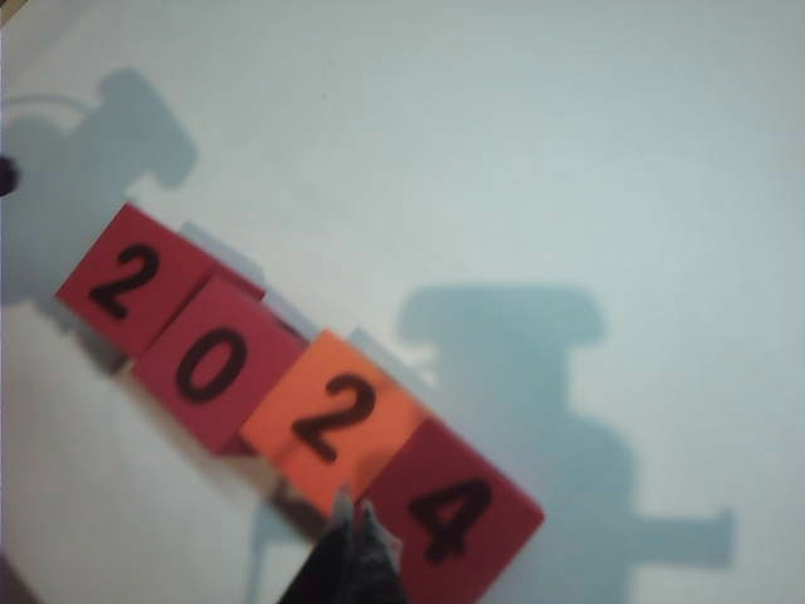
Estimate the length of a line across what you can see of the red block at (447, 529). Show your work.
Real size ≈ 4.8 cm
Opposite edges: (381, 473), (499, 573)
Size in the image = √((499 - 381)² + (573 - 473)²) = 155 px
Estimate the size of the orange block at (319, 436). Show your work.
Real size ≈ 5.0 cm
Opposite edges: (285, 476), (380, 369)
Size in the image = √((380 - 285)² + (476 - 369)²) = 143 px
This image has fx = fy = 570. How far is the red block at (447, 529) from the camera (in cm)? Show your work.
Distance = focal length × real size / size in the image = 570 × 4.8 / 155 = 17.7 cm
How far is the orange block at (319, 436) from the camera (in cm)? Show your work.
Distance = focal length × real size / size in the image = 570 × 5.0 / 143 = 19.9 cm
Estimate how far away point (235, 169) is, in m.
0.297
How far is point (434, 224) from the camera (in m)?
0.268
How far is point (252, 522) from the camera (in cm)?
24.9
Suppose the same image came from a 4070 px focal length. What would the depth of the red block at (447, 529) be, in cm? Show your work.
Distance = focal length × real size / size in the image = 4070 × 4.8 / 155 = 126.0 cm
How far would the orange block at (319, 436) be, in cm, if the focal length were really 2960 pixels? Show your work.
Distance = focal length × real size / size in the image = 2960 × 5.0 / 143 = 103.5 cm
